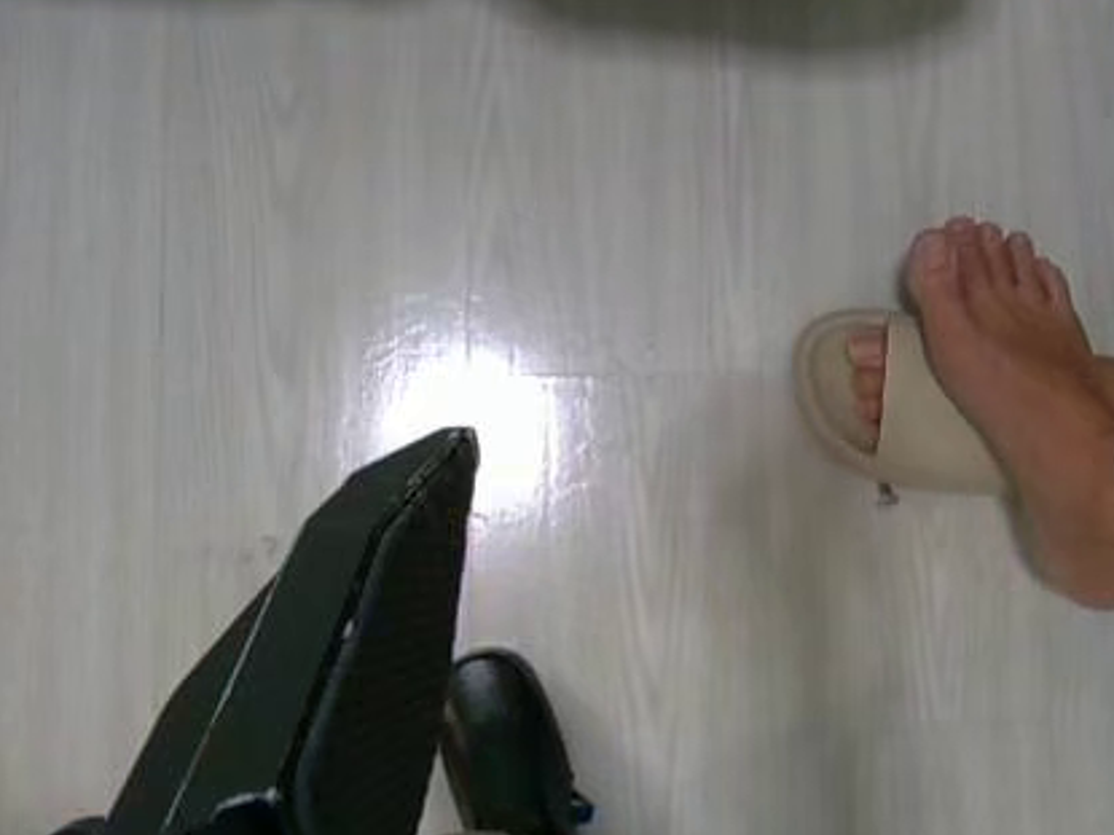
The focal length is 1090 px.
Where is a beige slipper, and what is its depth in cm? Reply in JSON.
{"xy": [930, 449], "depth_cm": 63.3}
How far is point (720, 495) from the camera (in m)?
0.68
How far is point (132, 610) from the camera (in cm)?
64.2
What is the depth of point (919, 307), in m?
0.63
